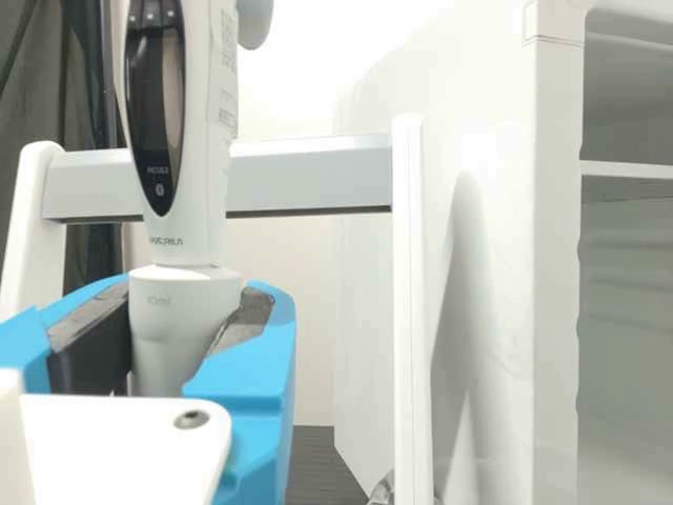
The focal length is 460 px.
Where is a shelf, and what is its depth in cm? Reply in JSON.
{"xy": [632, 169], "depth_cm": 30.0}
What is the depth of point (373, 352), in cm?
45.0
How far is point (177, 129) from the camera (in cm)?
10.3
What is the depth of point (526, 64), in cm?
25.5
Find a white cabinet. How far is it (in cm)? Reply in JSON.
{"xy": [478, 264], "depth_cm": 29.7}
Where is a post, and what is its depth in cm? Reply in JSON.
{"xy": [410, 306], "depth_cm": 26.6}
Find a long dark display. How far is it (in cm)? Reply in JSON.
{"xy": [159, 115], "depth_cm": 10.1}
